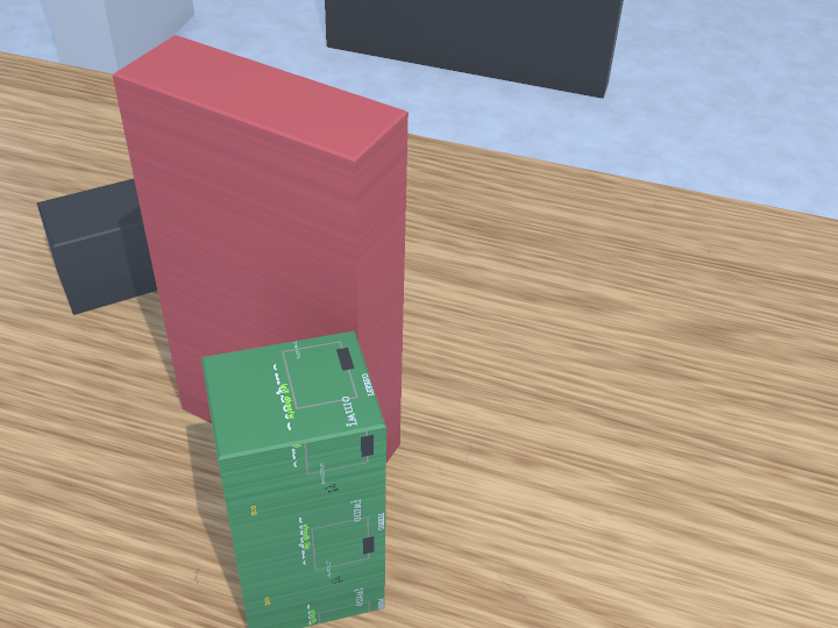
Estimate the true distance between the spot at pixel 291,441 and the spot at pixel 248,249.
0.081 meters
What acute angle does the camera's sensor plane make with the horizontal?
46°
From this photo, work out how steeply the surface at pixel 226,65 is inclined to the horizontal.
0°
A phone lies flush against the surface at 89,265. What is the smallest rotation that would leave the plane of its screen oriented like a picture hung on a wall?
0°
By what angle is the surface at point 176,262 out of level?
90°
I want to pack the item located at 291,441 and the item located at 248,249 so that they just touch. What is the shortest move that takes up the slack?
0.009 meters
